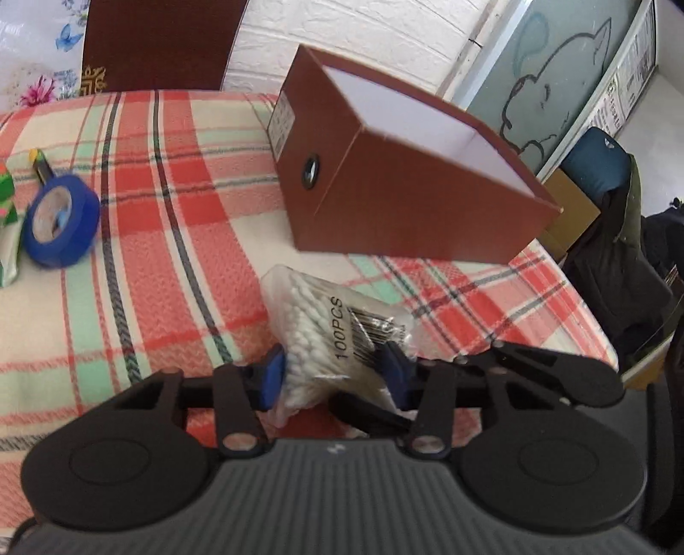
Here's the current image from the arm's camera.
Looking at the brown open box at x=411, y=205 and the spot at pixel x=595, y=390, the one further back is the brown open box at x=411, y=205.
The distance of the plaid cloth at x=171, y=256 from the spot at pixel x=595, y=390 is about 10.0 inches.
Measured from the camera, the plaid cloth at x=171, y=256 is 7.1 inches away.
